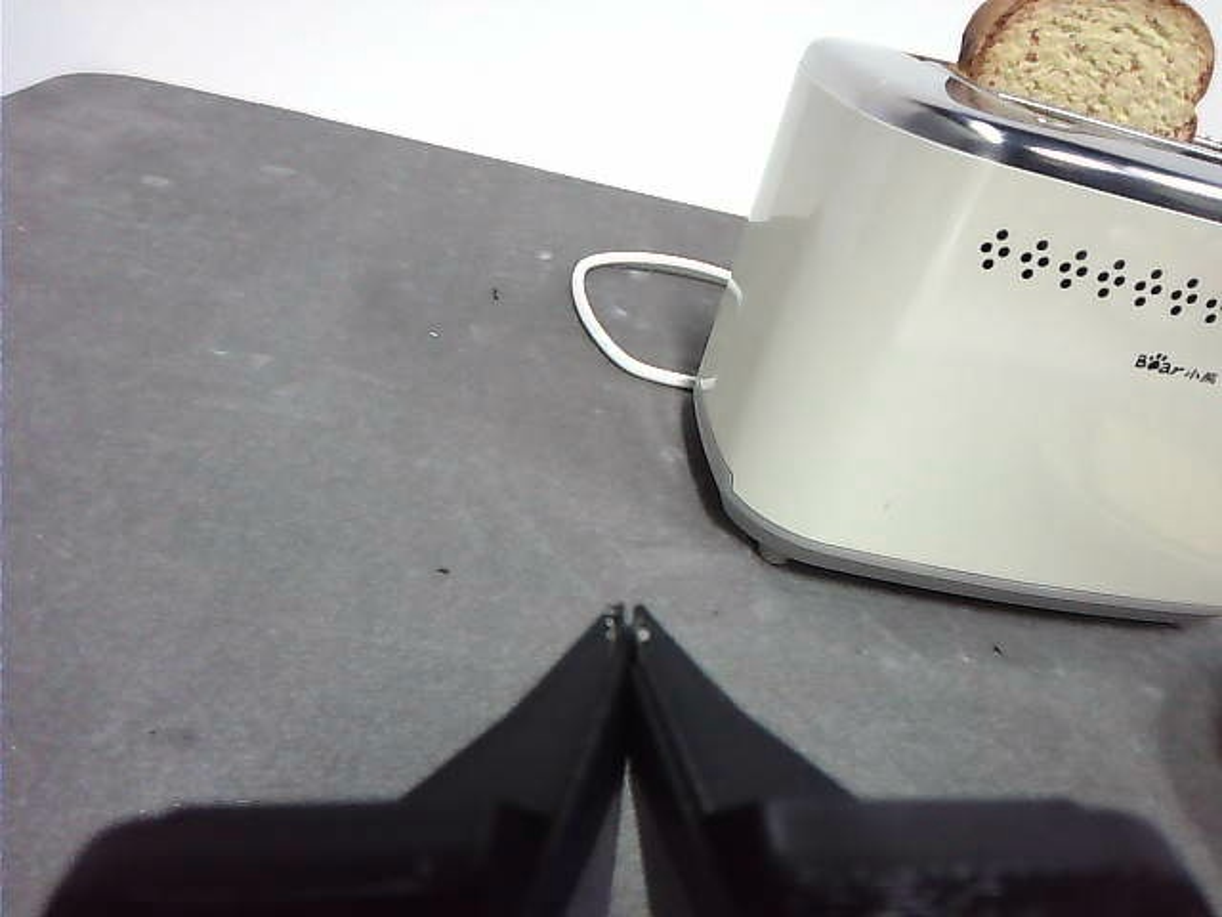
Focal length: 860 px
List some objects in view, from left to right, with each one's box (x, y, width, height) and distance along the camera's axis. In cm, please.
cream toaster: [693, 40, 529, 579]; 28.9 cm
brown bread slice: [959, 0, 255, 139]; 34.3 cm

